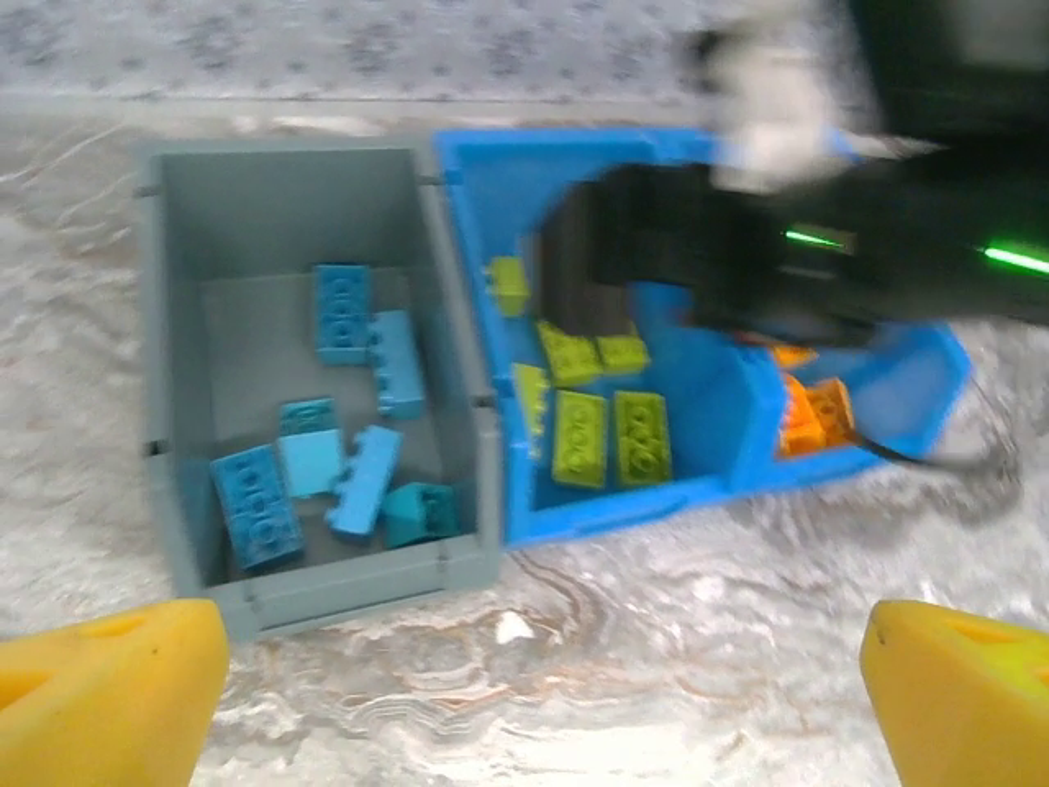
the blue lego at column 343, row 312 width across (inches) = 1.4
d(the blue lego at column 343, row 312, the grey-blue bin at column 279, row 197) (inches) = 3.2
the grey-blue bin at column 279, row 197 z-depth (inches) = 14.7
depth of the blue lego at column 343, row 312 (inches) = 16.5
